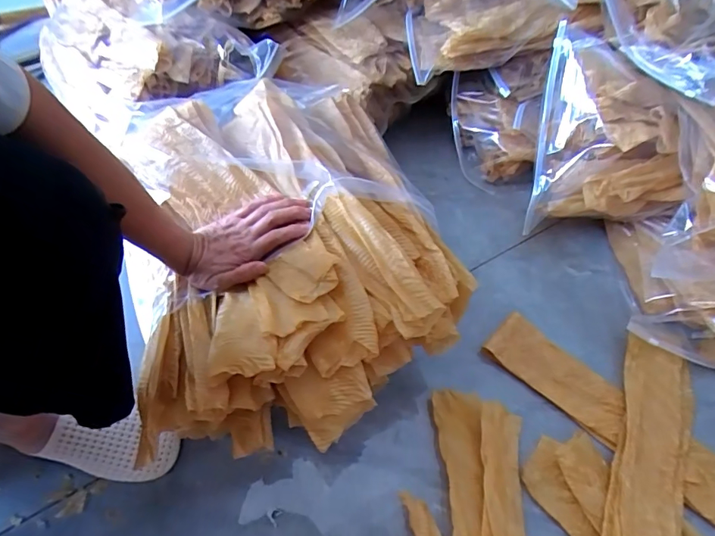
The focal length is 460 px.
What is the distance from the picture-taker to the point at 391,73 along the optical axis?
0.749 m

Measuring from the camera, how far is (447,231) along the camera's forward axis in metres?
0.786

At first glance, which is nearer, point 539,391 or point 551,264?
point 539,391

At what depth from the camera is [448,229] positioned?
0.789 metres

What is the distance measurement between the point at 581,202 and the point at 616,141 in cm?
10.0

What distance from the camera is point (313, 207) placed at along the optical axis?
52.2 cm

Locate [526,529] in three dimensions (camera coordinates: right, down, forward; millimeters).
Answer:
(202, 314, 548)

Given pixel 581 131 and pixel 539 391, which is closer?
pixel 539 391

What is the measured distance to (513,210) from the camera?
79.8cm

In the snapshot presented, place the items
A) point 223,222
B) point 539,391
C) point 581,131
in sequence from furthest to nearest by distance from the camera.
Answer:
1. point 581,131
2. point 539,391
3. point 223,222

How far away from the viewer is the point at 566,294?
723 millimetres

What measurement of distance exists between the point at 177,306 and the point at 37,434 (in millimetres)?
211

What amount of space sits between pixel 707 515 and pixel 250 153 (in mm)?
709

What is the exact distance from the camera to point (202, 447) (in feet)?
1.903

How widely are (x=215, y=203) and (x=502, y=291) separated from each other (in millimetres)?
439

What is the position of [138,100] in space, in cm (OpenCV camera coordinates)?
(-31.7, -24.3, 66.1)

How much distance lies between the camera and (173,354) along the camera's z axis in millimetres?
480

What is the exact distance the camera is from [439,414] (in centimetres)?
60.4

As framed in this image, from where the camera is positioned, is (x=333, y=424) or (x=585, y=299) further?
(x=585, y=299)

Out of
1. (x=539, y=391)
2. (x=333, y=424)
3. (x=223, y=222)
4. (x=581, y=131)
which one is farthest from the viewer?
(x=581, y=131)

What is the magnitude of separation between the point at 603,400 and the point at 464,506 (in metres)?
0.246

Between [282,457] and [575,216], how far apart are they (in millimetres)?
575

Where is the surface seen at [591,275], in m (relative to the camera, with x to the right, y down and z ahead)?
(0.377, 0.012, 0.737)
